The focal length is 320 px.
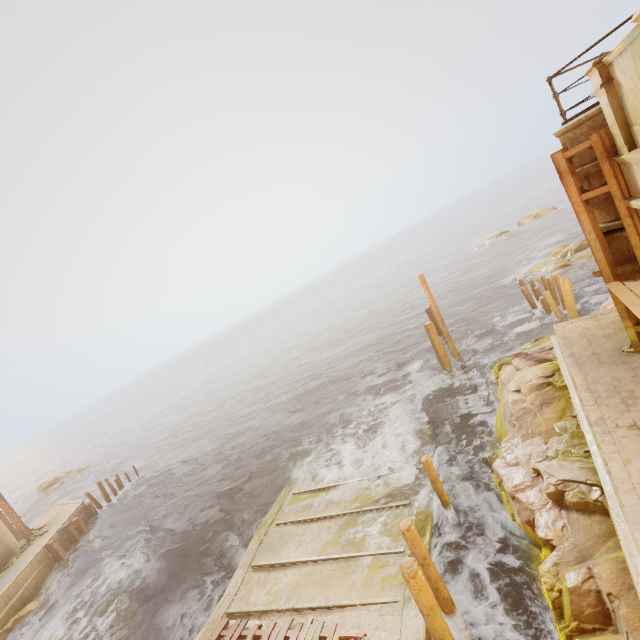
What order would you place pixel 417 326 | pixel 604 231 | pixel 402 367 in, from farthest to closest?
1. pixel 417 326
2. pixel 402 367
3. pixel 604 231

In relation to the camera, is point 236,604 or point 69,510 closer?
point 236,604

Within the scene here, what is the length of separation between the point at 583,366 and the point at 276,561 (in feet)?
35.4

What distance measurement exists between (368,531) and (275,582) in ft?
10.8

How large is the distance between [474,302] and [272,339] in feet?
187

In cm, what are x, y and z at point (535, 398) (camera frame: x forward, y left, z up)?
(943, -635, -231)

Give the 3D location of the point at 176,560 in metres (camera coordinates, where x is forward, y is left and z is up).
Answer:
(15.02, 6.74, -11.29)

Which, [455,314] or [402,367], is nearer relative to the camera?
[402,367]

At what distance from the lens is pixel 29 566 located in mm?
17953

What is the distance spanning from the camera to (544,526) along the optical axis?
645 centimetres

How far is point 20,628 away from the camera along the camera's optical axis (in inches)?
613

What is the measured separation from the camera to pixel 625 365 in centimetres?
692

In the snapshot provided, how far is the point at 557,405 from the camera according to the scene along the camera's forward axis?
8828mm

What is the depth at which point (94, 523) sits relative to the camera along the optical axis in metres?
23.7

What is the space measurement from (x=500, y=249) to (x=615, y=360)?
3972cm

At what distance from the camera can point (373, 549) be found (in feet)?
30.4

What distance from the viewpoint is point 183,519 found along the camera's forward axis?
18797 mm

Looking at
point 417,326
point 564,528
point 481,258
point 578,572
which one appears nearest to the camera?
point 578,572

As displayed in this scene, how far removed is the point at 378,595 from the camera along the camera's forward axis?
788 centimetres

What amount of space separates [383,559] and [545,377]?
7.51 m

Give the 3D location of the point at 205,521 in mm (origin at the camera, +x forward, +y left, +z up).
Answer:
(17219, 6161, -10842)

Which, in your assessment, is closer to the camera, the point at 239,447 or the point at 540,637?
the point at 540,637

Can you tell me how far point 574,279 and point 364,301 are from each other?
4022cm
